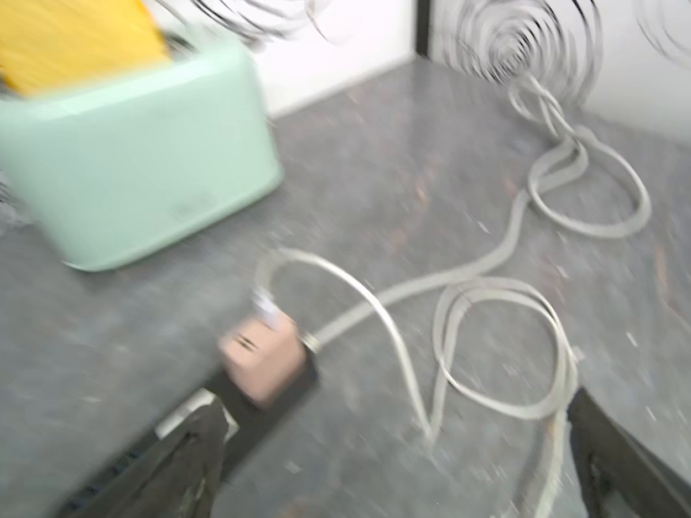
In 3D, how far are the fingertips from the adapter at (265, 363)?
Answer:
156 mm
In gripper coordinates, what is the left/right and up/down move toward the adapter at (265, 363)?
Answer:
left: 77 mm and down: 92 mm
